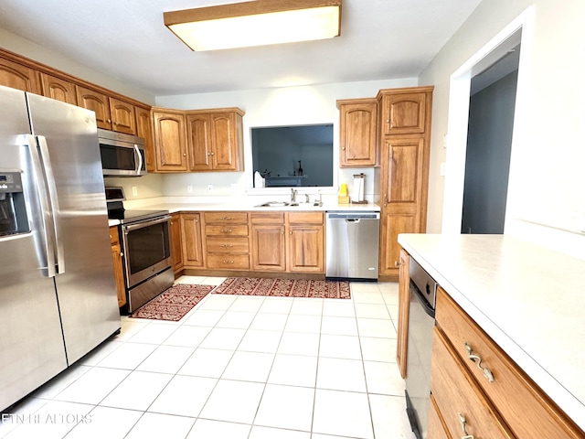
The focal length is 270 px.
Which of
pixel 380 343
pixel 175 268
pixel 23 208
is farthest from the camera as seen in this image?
pixel 175 268

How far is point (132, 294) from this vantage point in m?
2.51

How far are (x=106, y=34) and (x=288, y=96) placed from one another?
6.54 ft

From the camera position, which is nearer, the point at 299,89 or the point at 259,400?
the point at 259,400

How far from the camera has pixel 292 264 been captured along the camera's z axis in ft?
10.6

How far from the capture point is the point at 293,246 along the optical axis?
3.19 meters

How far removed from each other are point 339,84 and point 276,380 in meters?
3.31

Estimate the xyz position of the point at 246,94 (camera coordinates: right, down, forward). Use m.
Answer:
(-0.62, -1.68, 3.65)

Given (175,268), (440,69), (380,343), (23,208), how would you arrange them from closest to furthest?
(23,208)
(380,343)
(440,69)
(175,268)

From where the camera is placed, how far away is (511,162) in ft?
5.05

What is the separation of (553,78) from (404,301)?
4.07ft

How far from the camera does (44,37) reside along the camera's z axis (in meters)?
2.26

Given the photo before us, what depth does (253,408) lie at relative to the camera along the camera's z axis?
4.75 ft

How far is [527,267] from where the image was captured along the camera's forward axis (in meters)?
0.98

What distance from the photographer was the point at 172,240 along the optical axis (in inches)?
126

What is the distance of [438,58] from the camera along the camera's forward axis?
266 cm

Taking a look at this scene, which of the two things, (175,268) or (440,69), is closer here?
(440,69)

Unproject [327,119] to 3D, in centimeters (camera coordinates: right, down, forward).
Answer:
(46, -130, 352)

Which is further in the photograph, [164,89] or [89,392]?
[164,89]

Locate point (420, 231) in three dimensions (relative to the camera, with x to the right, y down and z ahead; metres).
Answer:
(1.40, 0.13, 2.96)

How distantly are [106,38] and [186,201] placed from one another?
2.09 metres

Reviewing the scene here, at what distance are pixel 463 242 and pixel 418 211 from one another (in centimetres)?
169

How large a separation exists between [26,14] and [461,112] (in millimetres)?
3378
